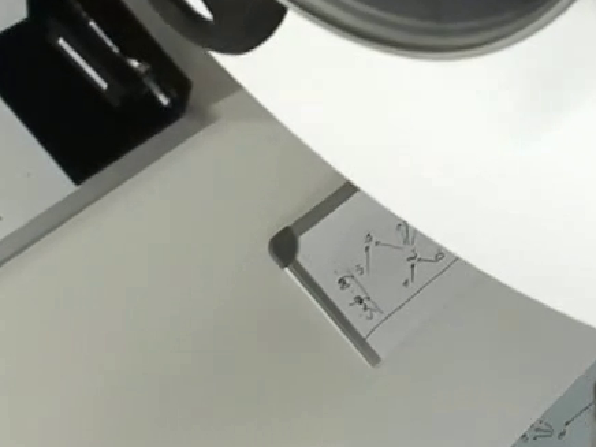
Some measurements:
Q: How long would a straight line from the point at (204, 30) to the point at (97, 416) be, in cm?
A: Roughly 101.6 centimeters.
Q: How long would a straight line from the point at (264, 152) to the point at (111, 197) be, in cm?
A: Roughly 21.5 centimeters.
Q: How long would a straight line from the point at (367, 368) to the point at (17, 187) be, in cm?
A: Roughly 51.1 centimeters.
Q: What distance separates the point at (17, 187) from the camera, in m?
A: Roughly 1.387 meters.
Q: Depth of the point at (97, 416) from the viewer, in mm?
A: Roughly 1339 millimeters.
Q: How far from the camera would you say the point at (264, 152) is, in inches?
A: Roughly 57.7 inches.
